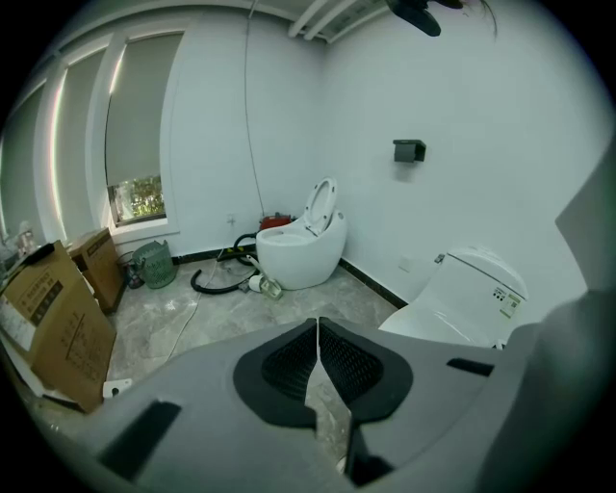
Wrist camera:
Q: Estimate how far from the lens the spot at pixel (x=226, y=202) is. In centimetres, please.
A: About 124.4 centimetres.
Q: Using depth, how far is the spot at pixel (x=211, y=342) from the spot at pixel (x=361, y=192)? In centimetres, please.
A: They're about 142.2 centimetres apart.
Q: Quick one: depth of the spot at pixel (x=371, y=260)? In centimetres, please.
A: Looks like 113.6 centimetres.
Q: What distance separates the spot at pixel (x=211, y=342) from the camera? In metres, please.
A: It's roughly 0.606 metres from the lens.
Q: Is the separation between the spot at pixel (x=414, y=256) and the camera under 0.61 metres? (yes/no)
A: no
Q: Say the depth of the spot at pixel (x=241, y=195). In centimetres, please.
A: I'd estimate 128.7 centimetres.
